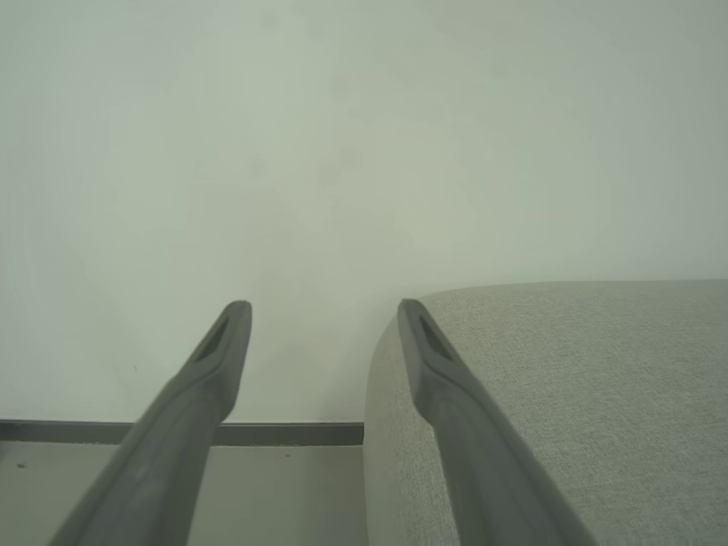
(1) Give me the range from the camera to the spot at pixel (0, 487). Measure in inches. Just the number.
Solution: 20.0
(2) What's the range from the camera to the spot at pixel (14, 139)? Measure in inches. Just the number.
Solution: 15.8
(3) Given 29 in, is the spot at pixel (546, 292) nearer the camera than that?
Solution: Yes.
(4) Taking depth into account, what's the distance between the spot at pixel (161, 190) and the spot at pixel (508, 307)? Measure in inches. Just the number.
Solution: 16.0
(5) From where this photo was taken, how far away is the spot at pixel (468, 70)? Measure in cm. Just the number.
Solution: 38.9
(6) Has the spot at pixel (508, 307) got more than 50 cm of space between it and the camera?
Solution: No.
